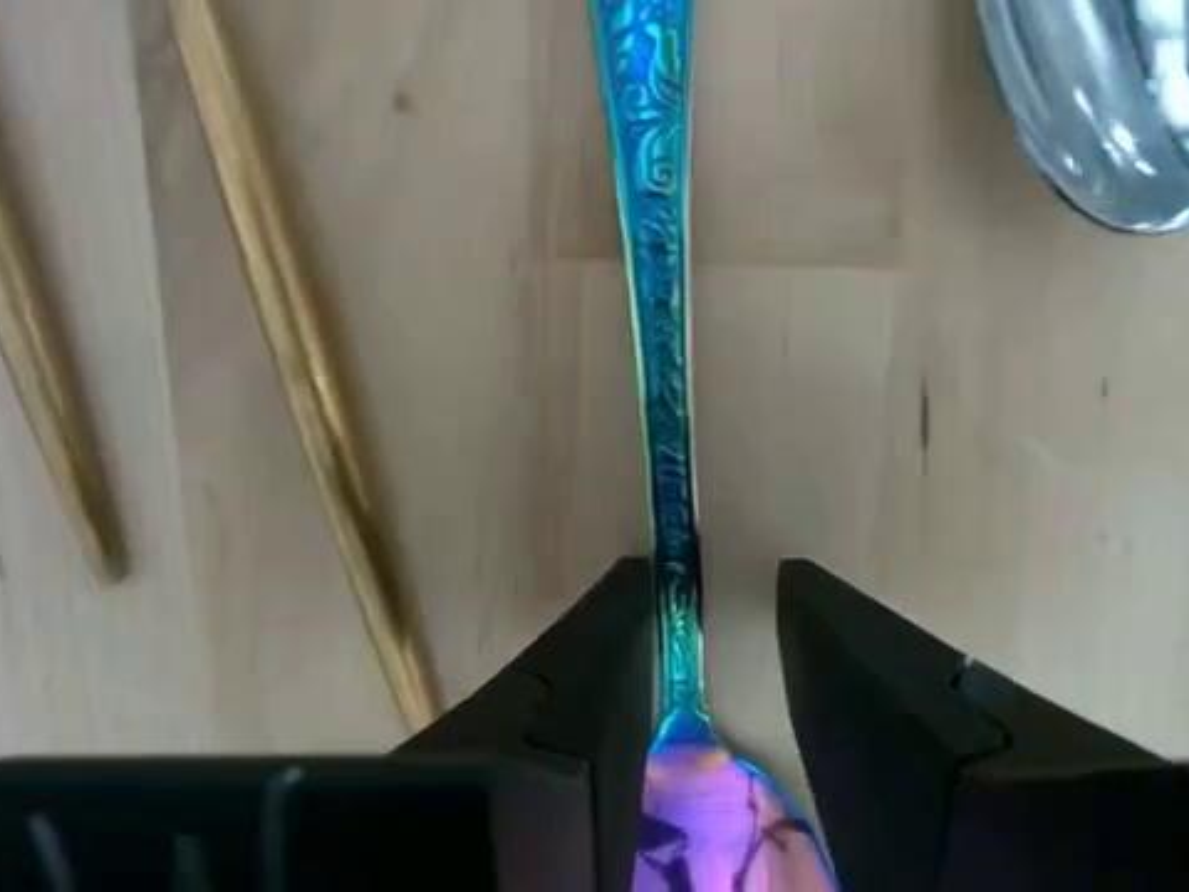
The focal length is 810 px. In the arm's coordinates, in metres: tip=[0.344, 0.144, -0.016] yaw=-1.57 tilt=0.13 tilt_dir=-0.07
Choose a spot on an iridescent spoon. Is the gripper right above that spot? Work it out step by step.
Iridescent spoon: at (724, 831)
Where the gripper would land: (735, 587)
Gap right in the picture ≈ -0.002 m
Gap up in the picture ≈ -0.029 m
Picture right, in the arm's axes = (cos(yaw), sin(yaw)) = (cos(-1.57), sin(-1.57)) = (0.001, -1.000)
Picture up, in the arm's axes = (-sin(yaw), cos(yaw)) = (1.000, 0.001)
Move = gap right · picture right + gap up · picture up = -0.002 · (0.001, -1.000) + (-0.029) · (1.000, 0.001) = (-0.029, 0.002) m
Goal = tip + move = (0.344, 0.144) + (-0.029, 0.002) = (0.315, 0.146) m
Length of the move = √((-0.029)² + 0.002²) = 0.029 m
Lined up (within 0.02 m)? 0.029 ≥ 0.02, so no
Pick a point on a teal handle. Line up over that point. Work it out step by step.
Teal handle: at (632, 90)
Where the gripper would land: (735, 587)
Gap right in the picture ≈ -0.014 m
Gap up in the picture ≈ 0.061 m
Picture right, in the arm's axes = (cos(yaw), sin(yaw)) = (cos(-1.57), sin(-1.57)) = (0.001, -1.000)
Picture up, in the arm's axes = (-sin(yaw), cos(yaw)) = (1.000, 0.001)
Move = gap right · picture right + gap up · picture up = -0.014 · (0.001, -1.000) + 0.061 · (1.000, 0.001) = (0.061, 0.014) m
Goal = tip + move = (0.344, 0.144) + (0.061, 0.014) = (0.405, 0.158) m
Length of the move = √(0.061² + 0.014²) = 0.063 m
Lined up to begin with (within 0.02 m)? 0.063 ≥ 0.02, so no
